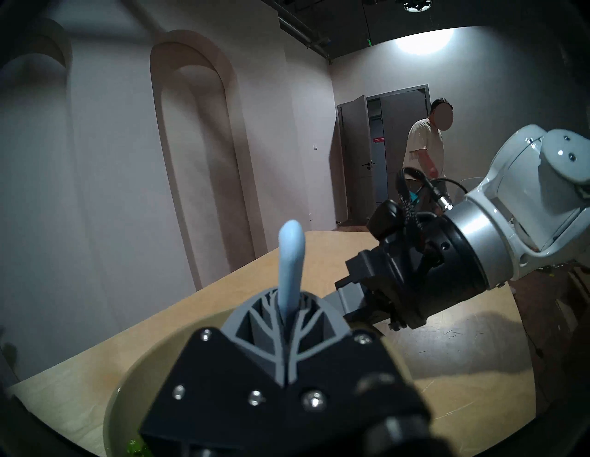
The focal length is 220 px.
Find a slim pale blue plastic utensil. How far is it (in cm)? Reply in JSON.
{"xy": [289, 254], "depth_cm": 8.7}
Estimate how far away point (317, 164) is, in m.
3.46
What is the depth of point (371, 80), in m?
3.55
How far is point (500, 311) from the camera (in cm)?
28.2
